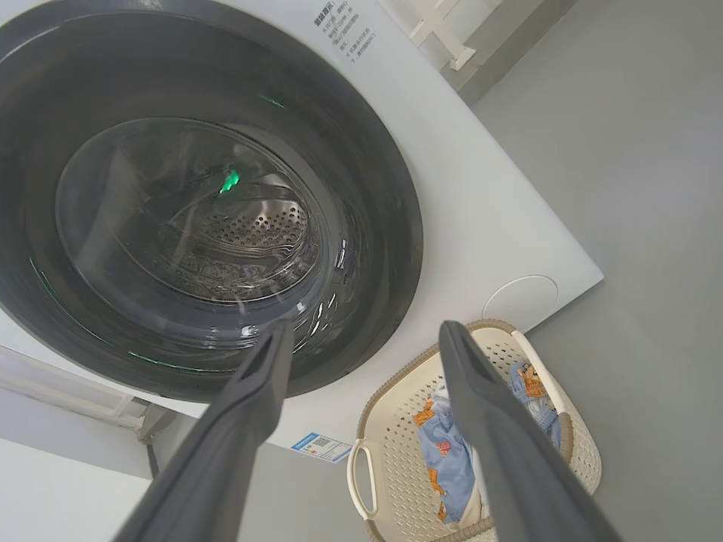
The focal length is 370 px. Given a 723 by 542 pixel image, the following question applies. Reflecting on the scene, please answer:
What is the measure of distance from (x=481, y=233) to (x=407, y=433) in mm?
349

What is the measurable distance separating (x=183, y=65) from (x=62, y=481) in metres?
1.716

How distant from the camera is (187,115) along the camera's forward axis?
1.094 feet

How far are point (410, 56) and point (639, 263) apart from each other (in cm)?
43.0

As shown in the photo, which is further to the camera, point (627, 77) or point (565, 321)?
point (627, 77)

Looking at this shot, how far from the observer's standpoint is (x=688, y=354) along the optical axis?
41.7cm

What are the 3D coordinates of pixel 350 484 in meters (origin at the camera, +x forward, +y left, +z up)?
(0.483, 0.016, -0.293)

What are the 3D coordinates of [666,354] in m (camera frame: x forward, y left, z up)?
(0.434, -0.367, -0.101)

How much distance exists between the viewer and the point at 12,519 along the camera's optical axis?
1.157 m

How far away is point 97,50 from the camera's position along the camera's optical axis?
0.908 feet

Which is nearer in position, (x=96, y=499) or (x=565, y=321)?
(x=565, y=321)

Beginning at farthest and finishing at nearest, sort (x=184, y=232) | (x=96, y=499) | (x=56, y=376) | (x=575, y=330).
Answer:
1. (x=56, y=376)
2. (x=96, y=499)
3. (x=575, y=330)
4. (x=184, y=232)

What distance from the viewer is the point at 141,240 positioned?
1.435ft

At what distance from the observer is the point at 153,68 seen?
0.965 ft

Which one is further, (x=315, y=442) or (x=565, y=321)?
(x=315, y=442)

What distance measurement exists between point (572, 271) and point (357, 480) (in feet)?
1.399

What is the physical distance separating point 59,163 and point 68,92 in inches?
3.09

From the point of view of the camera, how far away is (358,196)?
372mm

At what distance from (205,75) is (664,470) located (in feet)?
1.922

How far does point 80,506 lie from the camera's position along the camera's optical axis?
1.303 m

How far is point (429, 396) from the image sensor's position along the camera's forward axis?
571 mm

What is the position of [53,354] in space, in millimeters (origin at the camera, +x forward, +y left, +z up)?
(478, 419, -112)

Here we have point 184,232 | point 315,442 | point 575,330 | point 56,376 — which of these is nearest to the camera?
point 184,232
